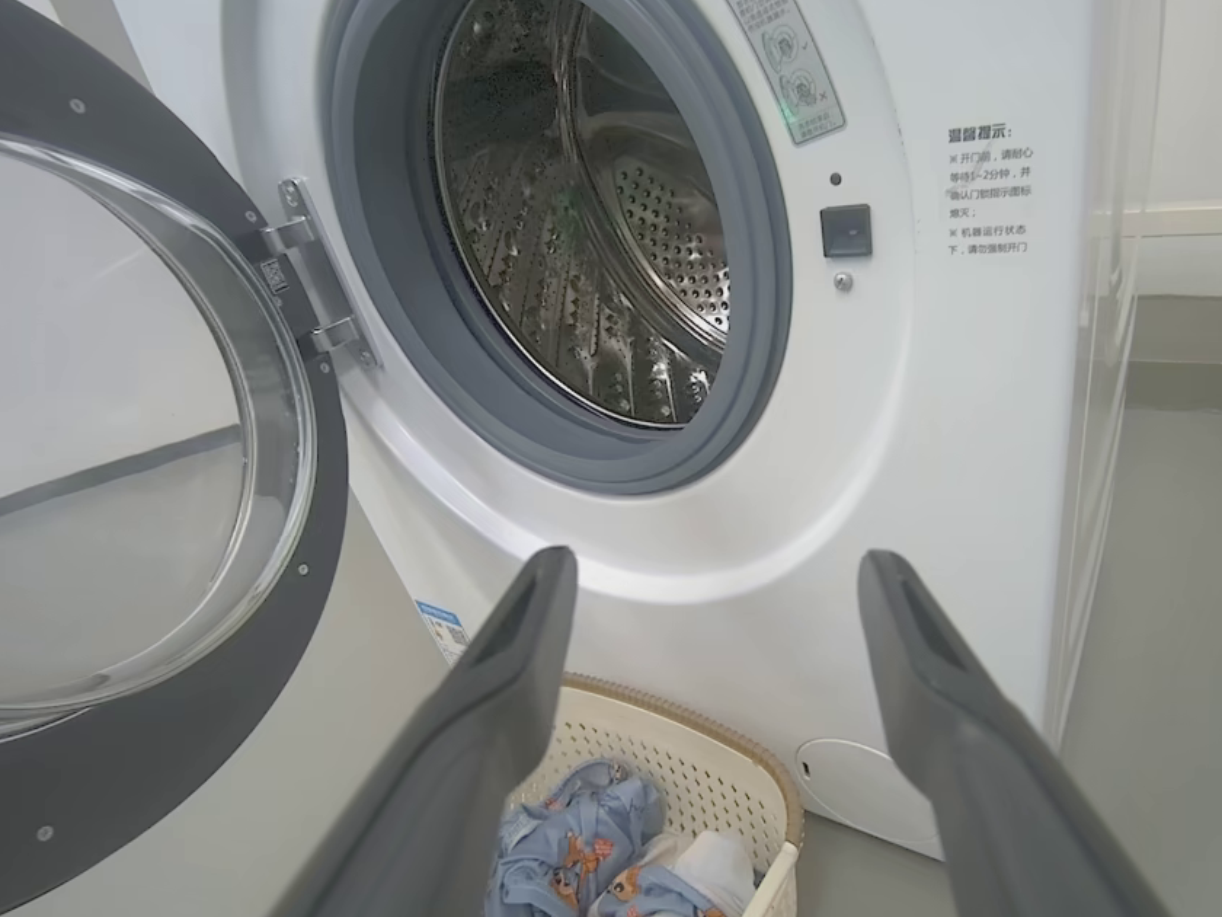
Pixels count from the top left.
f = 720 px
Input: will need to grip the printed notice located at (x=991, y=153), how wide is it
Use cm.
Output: 3.1 centimeters, roughly.
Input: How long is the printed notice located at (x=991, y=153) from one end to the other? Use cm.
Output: 4.6 centimeters end to end.
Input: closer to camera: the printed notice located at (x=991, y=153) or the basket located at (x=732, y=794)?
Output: The closer one is the printed notice.
